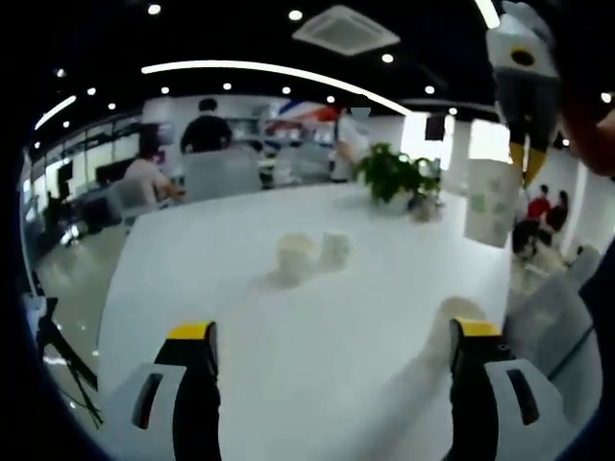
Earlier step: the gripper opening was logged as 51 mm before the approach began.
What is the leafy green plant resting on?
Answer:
The white table
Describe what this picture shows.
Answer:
A wide-angle view from a gripper with yellow-tipped fingers shows a white table with a few pale objects and a green plant, another gripper at the upper right, and people in a bright office behind.
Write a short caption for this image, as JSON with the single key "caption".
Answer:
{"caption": "Gripper's view over a white table in a busy office"}
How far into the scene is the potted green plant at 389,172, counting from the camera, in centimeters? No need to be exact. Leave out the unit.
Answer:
76
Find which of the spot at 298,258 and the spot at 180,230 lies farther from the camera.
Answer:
spot at 180,230
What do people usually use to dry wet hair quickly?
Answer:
A hair dryer
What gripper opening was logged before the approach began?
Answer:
51 mm
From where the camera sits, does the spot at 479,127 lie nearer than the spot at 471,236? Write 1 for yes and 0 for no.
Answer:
0
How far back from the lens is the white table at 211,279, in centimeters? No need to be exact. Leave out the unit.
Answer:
38
